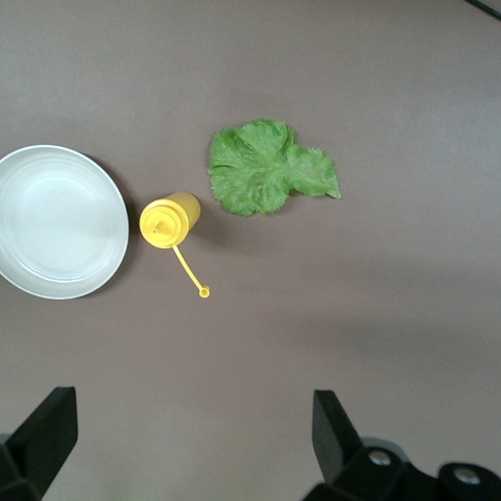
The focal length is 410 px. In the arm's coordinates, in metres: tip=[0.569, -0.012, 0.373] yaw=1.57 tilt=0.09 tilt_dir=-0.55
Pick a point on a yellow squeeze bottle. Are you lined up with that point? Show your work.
Yellow squeeze bottle: pixel (167, 219)
Spot straight below the gripper: (227, 242)
Gap right in the image ~ -0.050 m
Gap up in the image ~ 0.048 m
Image right, in the arm's axes = (cos(yaw), sin(yaw)) = (cos(1.57), sin(1.57)) = (0.001, 1.000)
Image up, in the arm's axes = (-sin(yaw), cos(yaw)) = (-1.000, 0.001)
Move = gap right * image right + gap up * image up = -0.050 * (0.001, 1.000) + 0.048 * (-1.000, 0.001) = (-0.048, -0.050) m
Target = tip + move = (0.569, -0.012) + (-0.048, -0.050) = (0.521, -0.062) m
Distance to move = sqrt((-0.048)**2 + (-0.050)**2) = 0.069 m
Lined up (within 0.02 m)? 0.069 >= 0.02, so no
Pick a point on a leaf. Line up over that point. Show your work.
Leaf: pixel (258, 166)
Spot straight below the gripper: (227, 242)
Gap right in the image ~ 0.040 m
Gap up in the image ~ 0.098 m
Image right, in the arm's axes = (cos(yaw), sin(yaw)) = (cos(1.57), sin(1.57)) = (0.001, 1.000)
Image up, in the arm's axes = (-sin(yaw), cos(yaw)) = (-1.000, 0.001)
Move = gap right * image right + gap up * image up = 0.040 * (0.001, 1.000) + 0.098 * (-1.000, 0.001) = (-0.098, 0.040) m
Target = tip + move = (0.569, -0.012) + (-0.098, 0.040) = (0.471, 0.028) m
Distance to move = sqrt((-0.098)**2 + 0.040**2) = 0.106 m
Lined up before moving (within 0.02 m)? 0.106 >= 0.02, so no
